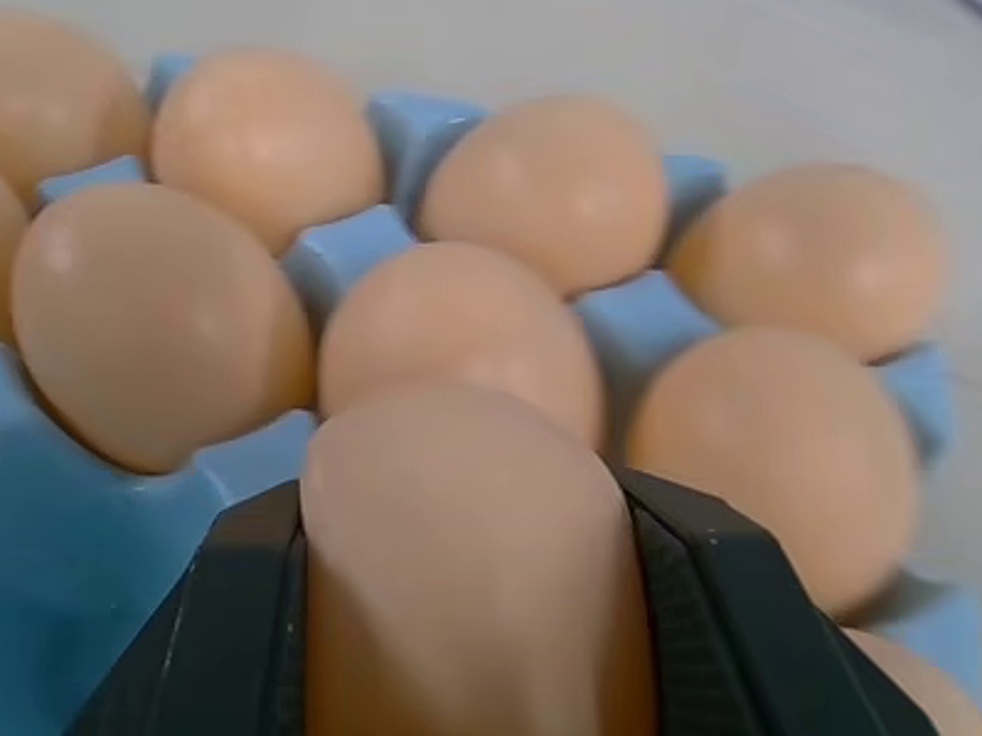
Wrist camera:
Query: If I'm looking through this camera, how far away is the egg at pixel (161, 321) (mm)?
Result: ~128 mm
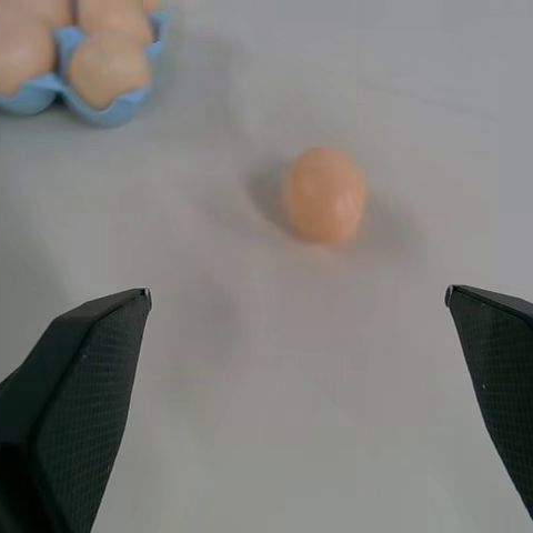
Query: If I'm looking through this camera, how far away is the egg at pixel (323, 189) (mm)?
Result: ~206 mm
